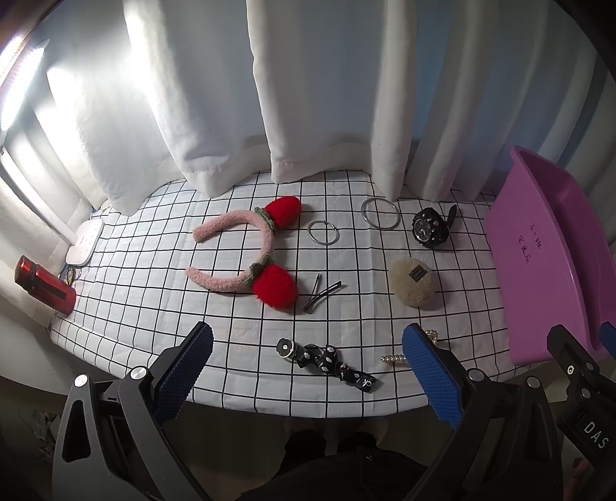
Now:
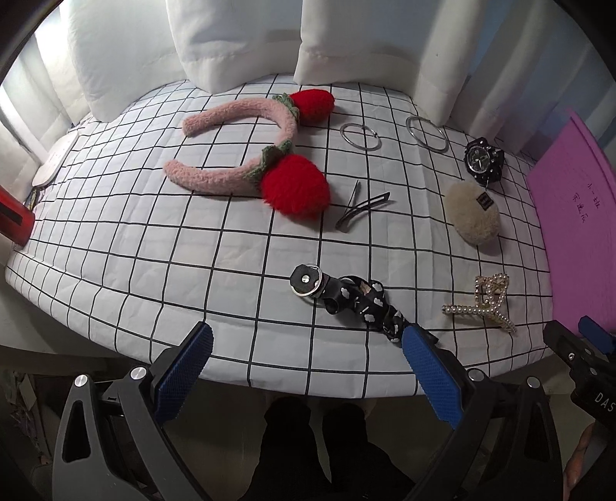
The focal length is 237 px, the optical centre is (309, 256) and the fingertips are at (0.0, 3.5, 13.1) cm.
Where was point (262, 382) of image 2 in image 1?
[263, 408]
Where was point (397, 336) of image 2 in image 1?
[344, 379]
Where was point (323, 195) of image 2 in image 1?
[291, 294]
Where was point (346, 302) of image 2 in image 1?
[309, 360]
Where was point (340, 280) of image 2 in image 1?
[305, 347]
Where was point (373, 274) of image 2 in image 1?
[330, 340]
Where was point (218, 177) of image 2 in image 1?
[225, 284]
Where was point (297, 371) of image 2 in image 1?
[283, 401]
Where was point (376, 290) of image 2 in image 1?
[329, 351]
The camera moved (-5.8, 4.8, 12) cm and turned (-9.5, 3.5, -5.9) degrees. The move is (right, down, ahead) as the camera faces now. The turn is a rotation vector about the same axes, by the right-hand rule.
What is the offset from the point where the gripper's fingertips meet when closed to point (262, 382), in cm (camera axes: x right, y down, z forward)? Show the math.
Match in image 1: (263, 408)
Lens distortion: too large to triangulate
Depth: about 16.7 cm
Right of the camera: about -3.7 cm
Down from the camera: about 10.0 cm
Offset = (right, down, depth) - fingertips = (-3.7, 10.0, 16.7) - (0.0, 3.5, 13.1) = (-3.7, 6.5, 3.6) cm
Is that point where the fingertips would close? no
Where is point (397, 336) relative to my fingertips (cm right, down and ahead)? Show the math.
Match in image 1: (344, 379)
Lens distortion: large, but it has little effect on this depth
Corrected for the turn = (344, 379) rotated by (9.5, -3.5, 5.9) degrees = (318, 334)
Shift in x = 318 - 397 = -79 px
Pixels from centre = 318 - 309 = 9 px
Depth = (focal length * move right - pixels from centre * move ahead) / shift = (237 * (-5.8) - 9 * 12) / (-79) = (-1374.6 - 108) / (-79) = -1482.6 / (-79) = 18.8 cm
Right of the camera: about 7.7 cm
Down from the camera: about 6.9 cm
Offset = (right, down, depth) - fingertips = (7.7, 6.9, 18.8) - (0.0, 3.5, 13.1) = (7.7, 3.4, 5.7) cm
Is that point where the fingertips would close? no
